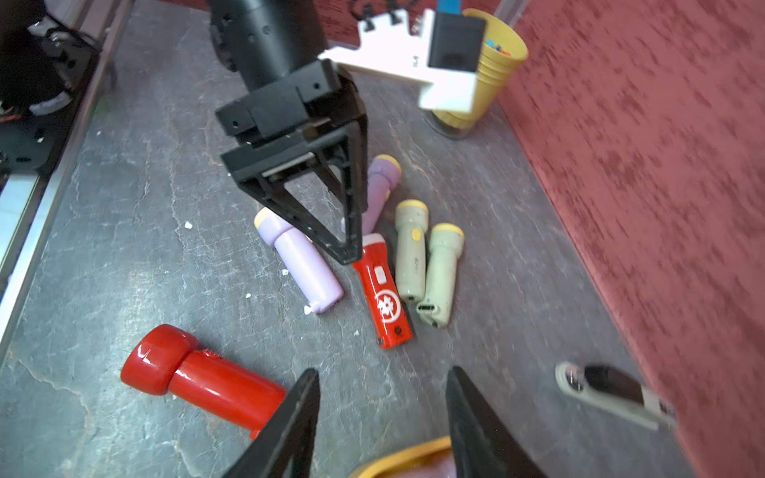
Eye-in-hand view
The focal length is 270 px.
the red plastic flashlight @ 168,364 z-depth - 8in.
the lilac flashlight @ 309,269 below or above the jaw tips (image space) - Above.
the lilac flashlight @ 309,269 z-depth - 11in.
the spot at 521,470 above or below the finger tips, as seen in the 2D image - Below.
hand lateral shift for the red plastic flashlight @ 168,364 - Left by 6in.
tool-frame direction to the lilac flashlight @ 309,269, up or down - Down.
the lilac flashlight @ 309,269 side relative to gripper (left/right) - Left.
